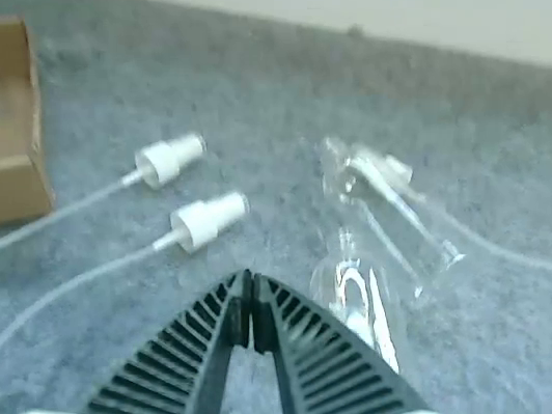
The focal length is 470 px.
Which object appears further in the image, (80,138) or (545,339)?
(80,138)

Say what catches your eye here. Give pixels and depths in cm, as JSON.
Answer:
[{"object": "open bottle", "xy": [357, 291], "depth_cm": 24.9}, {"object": "topped bottle", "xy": [383, 187], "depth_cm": 29.0}]

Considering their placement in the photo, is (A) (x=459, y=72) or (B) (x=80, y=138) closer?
(B) (x=80, y=138)

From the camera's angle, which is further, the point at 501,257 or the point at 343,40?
the point at 343,40

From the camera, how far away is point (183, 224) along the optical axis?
0.248 m

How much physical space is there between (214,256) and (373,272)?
0.088 metres

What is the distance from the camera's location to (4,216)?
0.254 metres

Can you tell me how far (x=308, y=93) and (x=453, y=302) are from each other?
0.193m

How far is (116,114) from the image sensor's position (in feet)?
1.077

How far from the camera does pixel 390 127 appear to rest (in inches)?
13.58

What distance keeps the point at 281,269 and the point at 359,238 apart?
0.052 metres

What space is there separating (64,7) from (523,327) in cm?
43.4

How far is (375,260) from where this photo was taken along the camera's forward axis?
0.864 ft

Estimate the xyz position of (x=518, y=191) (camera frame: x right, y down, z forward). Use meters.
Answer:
(0.162, -0.010, 0.311)

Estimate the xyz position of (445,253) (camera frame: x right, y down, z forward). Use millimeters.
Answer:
(99, 27, 271)

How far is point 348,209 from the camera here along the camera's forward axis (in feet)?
0.943

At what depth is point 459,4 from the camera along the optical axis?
15.70 inches

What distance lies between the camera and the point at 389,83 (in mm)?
382
